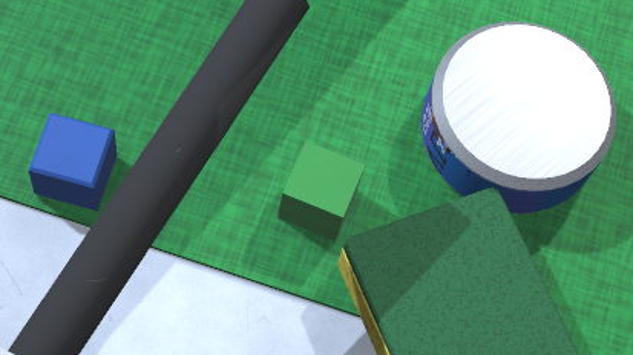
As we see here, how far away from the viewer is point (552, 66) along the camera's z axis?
0.573m

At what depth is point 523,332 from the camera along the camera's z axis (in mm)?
528

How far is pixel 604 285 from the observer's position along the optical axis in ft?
1.872

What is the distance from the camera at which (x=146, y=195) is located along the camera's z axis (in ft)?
1.486

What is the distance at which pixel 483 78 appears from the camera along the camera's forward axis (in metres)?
0.567

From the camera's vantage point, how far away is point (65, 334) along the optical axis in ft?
1.448

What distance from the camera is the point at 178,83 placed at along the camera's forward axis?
0.590 metres

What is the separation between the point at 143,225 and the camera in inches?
17.79
